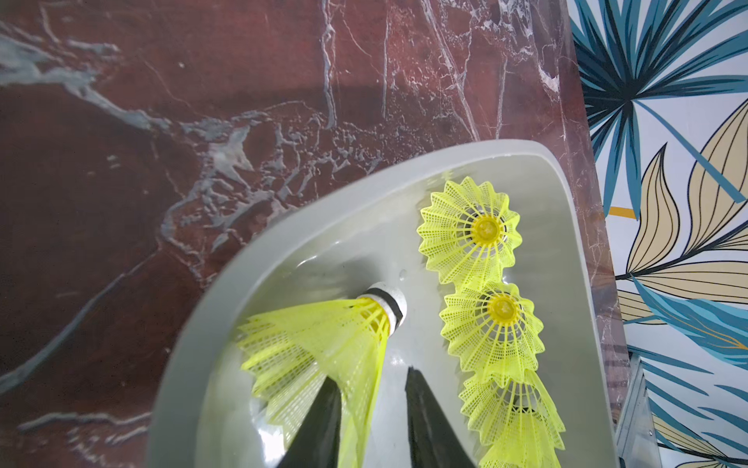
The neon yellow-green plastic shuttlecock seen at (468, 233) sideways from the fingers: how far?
6.4cm to the right
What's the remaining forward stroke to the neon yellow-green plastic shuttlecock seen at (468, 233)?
9.4cm
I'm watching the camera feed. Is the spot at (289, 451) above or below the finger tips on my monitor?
below
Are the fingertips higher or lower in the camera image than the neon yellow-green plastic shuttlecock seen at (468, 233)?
lower
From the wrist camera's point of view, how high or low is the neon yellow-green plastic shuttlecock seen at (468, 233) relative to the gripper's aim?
0.9cm up
